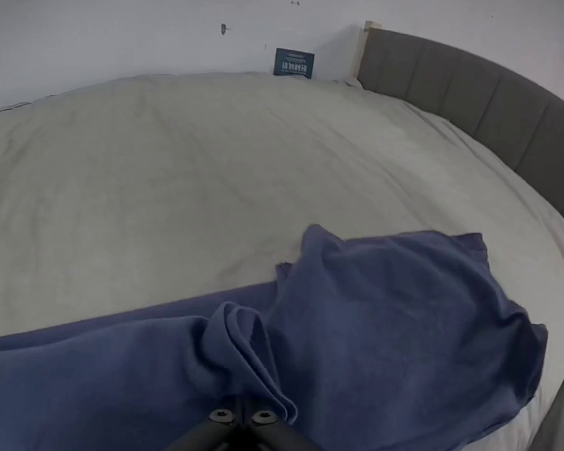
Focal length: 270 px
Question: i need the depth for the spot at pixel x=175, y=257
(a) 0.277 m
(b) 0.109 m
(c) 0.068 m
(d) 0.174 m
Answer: (d) 0.174 m

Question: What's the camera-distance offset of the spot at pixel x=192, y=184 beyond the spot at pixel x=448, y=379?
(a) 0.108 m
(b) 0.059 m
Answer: (a) 0.108 m

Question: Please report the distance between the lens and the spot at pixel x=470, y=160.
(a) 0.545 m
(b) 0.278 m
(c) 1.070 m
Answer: (a) 0.545 m

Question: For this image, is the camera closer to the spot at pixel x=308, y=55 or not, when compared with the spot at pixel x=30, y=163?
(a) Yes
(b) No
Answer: (b) No

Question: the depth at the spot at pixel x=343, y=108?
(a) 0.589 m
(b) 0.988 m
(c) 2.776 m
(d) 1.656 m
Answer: (a) 0.589 m

